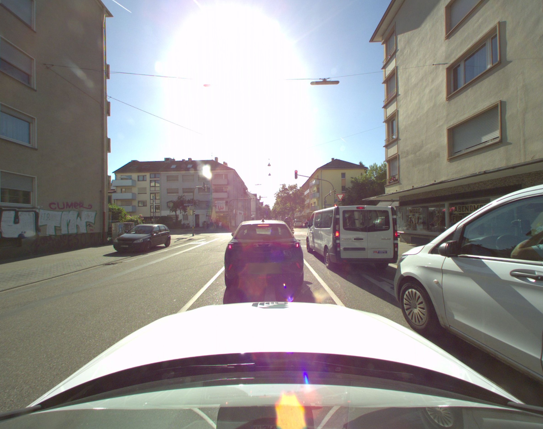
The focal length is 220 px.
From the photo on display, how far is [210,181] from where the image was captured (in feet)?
155

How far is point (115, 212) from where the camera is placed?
17098 millimetres

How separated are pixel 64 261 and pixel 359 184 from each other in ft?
132

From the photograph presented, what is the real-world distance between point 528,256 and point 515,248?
11 cm

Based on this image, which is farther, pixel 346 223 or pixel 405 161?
pixel 405 161

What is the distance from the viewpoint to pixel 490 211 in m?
2.27

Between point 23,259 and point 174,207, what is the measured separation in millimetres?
29976

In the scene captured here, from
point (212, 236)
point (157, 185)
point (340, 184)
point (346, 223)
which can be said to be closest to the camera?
point (346, 223)

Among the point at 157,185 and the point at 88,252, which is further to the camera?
the point at 157,185

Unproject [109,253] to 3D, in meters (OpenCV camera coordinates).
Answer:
(-8.04, 1.93, 10.70)

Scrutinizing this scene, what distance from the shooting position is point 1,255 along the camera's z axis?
8712 mm

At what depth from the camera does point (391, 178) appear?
49.9 ft

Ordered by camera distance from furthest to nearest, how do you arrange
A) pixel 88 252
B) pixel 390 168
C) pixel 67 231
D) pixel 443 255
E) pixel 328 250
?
pixel 390 168 → pixel 67 231 → pixel 88 252 → pixel 328 250 → pixel 443 255

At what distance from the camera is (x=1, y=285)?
5.45 m

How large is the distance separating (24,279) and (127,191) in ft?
158

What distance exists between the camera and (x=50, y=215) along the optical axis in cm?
1078

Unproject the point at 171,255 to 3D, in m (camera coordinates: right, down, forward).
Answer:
(-4.66, 1.87, 10.05)

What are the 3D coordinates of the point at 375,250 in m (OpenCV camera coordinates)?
(2.95, 1.01, 6.32)

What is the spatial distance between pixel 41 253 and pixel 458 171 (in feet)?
63.9

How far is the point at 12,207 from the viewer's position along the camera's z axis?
915 cm

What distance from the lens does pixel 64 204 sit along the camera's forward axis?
1148 cm

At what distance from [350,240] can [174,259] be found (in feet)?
23.0

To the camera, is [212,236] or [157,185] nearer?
[212,236]
